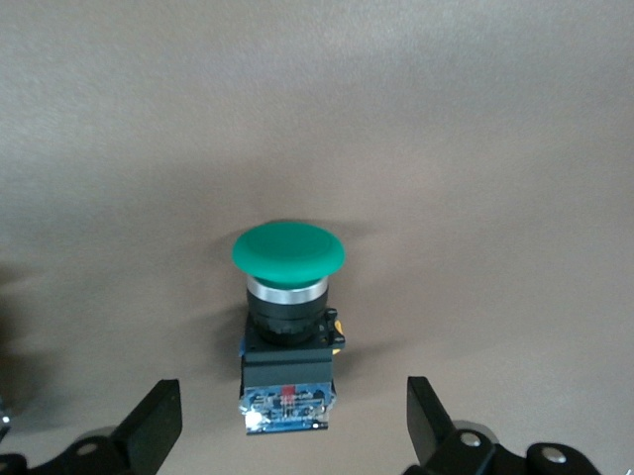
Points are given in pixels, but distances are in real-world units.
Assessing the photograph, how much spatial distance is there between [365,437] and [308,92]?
0.166m

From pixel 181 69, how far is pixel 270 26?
0.033 m

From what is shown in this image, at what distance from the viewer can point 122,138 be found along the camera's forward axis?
130mm

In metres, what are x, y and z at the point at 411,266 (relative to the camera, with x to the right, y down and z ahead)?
(0.039, 0.011, 0.163)

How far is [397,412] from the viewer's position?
19.1cm

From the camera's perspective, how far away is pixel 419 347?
179 mm

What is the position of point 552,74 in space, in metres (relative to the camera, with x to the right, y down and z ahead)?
(0.087, -0.063, 0.142)

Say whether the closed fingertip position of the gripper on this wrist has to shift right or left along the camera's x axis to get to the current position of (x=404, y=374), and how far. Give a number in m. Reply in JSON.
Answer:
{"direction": "right", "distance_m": 0.051}

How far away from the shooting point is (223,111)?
13.2cm

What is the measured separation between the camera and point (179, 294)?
15.3cm

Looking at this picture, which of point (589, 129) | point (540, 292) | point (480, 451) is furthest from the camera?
point (540, 292)

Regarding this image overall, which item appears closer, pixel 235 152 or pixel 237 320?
pixel 235 152

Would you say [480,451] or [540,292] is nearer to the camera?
[480,451]

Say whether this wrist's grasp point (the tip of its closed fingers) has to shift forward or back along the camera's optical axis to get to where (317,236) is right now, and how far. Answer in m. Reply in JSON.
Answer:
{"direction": "back", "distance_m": 0.026}

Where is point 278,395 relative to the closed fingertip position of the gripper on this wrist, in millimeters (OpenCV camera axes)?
(-5, -5, -21)

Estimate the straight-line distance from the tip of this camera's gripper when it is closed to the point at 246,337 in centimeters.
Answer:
3.9

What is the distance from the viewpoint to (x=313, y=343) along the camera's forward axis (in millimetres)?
140

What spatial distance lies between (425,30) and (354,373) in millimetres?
144

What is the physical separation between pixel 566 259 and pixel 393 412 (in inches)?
4.28

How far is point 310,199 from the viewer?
0.482 feet

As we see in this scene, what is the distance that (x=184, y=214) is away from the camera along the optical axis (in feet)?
0.467

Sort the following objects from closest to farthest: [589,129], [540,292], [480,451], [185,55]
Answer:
[480,451], [185,55], [589,129], [540,292]

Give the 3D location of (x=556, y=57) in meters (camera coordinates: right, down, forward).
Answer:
(0.087, -0.068, 0.140)

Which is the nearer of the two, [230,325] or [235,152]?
[235,152]

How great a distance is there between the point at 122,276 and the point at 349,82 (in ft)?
0.366

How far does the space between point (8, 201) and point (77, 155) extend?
0.098 feet

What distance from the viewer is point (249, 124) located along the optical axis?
0.134m
